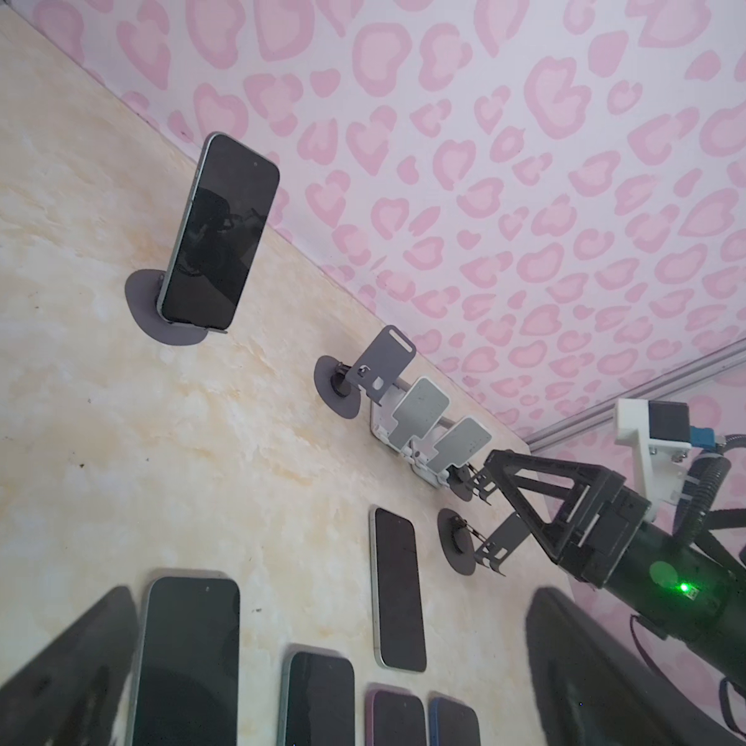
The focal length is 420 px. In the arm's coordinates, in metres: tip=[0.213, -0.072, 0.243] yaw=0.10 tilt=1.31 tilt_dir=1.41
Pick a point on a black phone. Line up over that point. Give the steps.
Black phone: at (319, 677)
Going straight down, the gripper lands at: (25, 701)
Offset right in the picture ≈ 0.198 m
Offset up in the picture ≈ 0.027 m
Picture right, in the arm's axes = (cos(yaw), sin(yaw)) = (cos(0.10), sin(0.10)) = (0.995, 0.100)
Picture up, in the arm's axes = (-sin(yaw), cos(yaw)) = (-0.100, 0.995)
Move = offset right · picture right + offset up · picture up = 0.198 · (0.995, 0.100) + 0.027 · (-0.100, 0.995) = (0.194, 0.047) m
Goal = tip + move = (0.213, -0.072) + (0.194, 0.047) = (0.407, -0.025) m
Distance to move = √(0.194² + 0.047²) = 0.200 m
Lined up before moving (within 0.02 m)? 0.200 ≥ 0.02, so no
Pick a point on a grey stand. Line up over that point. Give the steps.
Grey stand: at (145, 281)
Going straight down, the gripper lands at: (25, 701)
Offset right in the picture ≈ -0.033 m (measured parallel to the ground, though from here the point appears right of the landing spot)
Offset up in the picture ≈ 0.308 m
Picture right, in the arm's axes = (cos(yaw), sin(yaw)) = (cos(0.10), sin(0.10)) = (0.995, 0.100)
Picture up, in the arm's axes = (-sin(yaw), cos(yaw)) = (-0.100, 0.995)
Move = offset right · picture right + offset up · picture up = -0.033 · (0.995, 0.100) + 0.308 · (-0.100, 0.995) = (-0.064, 0.303) m
Goal = tip + move = (0.213, -0.072) + (-0.064, 0.303) = (0.149, 0.231) m
Distance to move = √((-0.064)² + 0.303²) = 0.310 m
Lined up before moving (within 0.02 m)? 0.310 ≥ 0.02, so no
